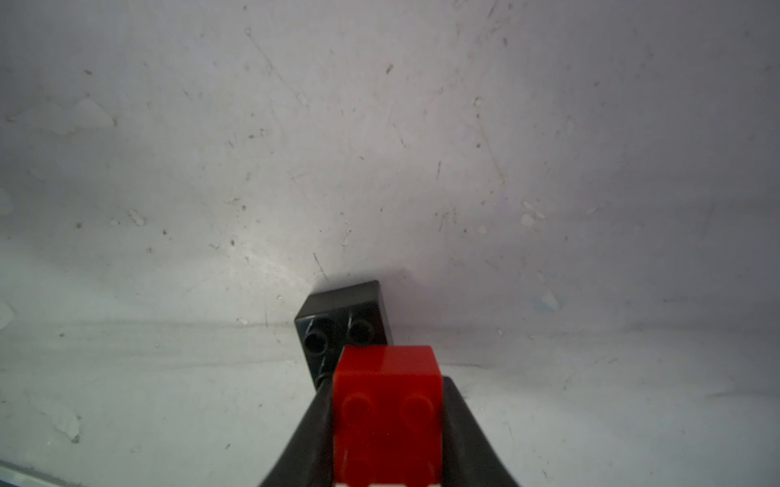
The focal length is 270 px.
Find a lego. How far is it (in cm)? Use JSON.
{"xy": [386, 379], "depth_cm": 7.8}
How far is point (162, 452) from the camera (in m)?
0.135
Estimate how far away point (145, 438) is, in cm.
13.3
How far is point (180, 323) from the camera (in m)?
0.120
